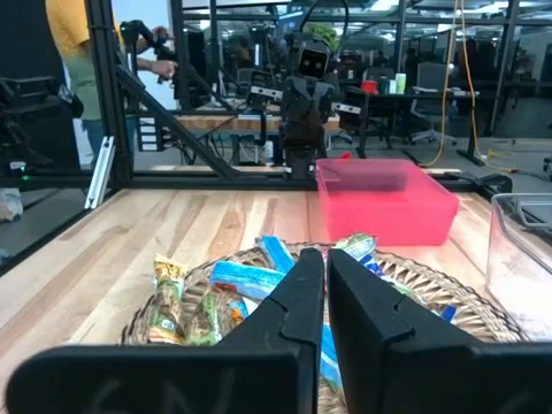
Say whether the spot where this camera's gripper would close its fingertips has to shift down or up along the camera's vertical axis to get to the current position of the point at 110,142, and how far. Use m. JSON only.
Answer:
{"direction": "up", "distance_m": 0.144}

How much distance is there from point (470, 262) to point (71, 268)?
20.07 inches

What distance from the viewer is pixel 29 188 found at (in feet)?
2.64

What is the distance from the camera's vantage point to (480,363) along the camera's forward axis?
0.04 meters

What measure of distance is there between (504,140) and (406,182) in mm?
4998

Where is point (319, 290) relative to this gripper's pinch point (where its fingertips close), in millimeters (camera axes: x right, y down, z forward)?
(-7, 0, -30)

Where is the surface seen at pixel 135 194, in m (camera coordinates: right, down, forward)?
(-0.276, -0.024, 0.750)

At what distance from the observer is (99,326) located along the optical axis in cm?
37.1

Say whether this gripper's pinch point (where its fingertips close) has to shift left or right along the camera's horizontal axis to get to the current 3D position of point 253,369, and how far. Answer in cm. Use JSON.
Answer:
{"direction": "left", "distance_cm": 1.9}

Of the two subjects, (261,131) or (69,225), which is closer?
(69,225)

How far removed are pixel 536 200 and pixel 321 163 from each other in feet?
1.31

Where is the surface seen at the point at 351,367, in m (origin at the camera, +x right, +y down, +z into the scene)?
(0.017, 0.035, 0.081)

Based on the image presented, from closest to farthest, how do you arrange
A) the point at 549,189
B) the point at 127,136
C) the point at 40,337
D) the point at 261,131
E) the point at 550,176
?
the point at 40,337 < the point at 127,136 < the point at 261,131 < the point at 549,189 < the point at 550,176

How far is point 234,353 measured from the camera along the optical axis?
0.03 metres

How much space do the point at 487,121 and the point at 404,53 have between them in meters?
1.39

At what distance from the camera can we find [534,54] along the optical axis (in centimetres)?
425.3

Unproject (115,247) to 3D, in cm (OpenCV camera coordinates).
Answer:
(-22.3, 5.7, 53.3)

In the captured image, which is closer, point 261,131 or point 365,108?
point 365,108

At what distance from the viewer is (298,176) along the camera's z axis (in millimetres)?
770

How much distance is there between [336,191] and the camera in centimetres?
75.0

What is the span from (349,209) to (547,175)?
4.27 metres

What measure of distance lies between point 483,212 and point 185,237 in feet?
1.68

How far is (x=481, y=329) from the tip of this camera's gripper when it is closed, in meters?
0.32

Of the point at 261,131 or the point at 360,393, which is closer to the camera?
the point at 360,393

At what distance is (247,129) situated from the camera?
5.668 feet

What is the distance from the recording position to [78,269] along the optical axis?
47.5cm

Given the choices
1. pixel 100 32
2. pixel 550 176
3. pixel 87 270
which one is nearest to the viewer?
pixel 87 270
